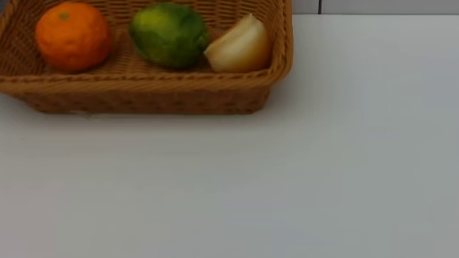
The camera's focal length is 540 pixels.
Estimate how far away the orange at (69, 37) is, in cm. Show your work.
True size ≈ 7.0 cm
Opposite edges: (39, 47), (108, 25)
Size in pixels = √((108 − 39)² + (47 − 25)²) = 72 px
Depth = focal length × true size ÷ size in pixels = 540 × 7.0 ÷ 72 = 52.5 cm
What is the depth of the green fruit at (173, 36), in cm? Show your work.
True size ≈ 7.4 cm
Opposite edges: (137, 12), (200, 55)
Size in pixels = √((200 − 137)² + (55 − 12)²) = 76 px
Depth = focal length × true size ÷ size in pixels = 540 × 7.4 ÷ 76 = 52.6 cm
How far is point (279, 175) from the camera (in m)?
0.492
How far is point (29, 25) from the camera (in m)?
0.570
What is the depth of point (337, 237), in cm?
44.3
